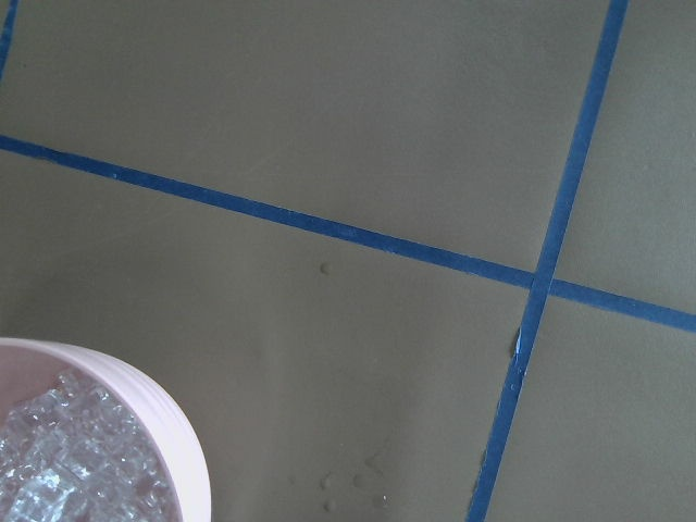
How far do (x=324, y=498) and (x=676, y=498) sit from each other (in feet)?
0.678

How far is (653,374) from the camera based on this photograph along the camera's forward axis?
29.1cm

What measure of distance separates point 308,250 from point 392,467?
0.145 m

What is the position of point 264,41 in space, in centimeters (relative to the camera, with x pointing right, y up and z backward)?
(-5.6, 14.4, -33.2)

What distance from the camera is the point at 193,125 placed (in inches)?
13.32

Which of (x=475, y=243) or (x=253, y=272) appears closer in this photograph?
(x=475, y=243)

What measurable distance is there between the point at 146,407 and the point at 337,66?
0.230 meters

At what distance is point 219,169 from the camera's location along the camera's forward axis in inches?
13.17

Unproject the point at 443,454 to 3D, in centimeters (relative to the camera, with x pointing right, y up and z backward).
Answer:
(5.7, -11.9, -30.7)

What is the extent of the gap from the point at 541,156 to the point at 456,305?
0.103m

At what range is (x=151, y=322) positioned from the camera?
13.34 inches

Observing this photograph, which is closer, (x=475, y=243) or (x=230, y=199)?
(x=475, y=243)

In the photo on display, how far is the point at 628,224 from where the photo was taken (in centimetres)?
29.5

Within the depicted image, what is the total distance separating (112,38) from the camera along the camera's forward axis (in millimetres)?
349

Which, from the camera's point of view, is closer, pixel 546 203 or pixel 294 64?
pixel 546 203

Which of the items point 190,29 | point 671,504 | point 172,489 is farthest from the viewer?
point 190,29

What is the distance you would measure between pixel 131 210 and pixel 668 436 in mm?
364

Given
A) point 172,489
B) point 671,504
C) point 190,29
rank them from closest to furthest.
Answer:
1. point 172,489
2. point 671,504
3. point 190,29

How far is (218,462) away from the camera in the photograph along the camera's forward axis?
1.077ft

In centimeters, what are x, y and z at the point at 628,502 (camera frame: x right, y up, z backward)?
(16.2, -14.2, -29.1)

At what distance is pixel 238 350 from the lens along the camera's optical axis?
329mm

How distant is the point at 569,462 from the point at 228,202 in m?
0.265

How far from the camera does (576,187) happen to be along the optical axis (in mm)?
300
